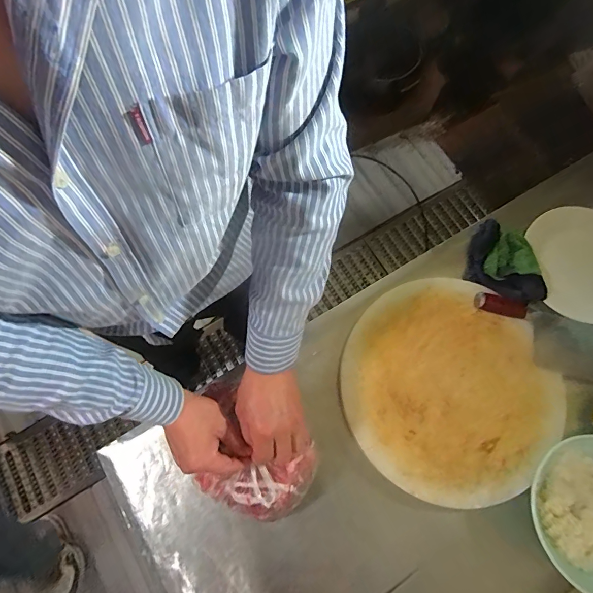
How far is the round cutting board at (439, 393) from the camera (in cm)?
66.0
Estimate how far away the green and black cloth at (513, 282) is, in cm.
73.2
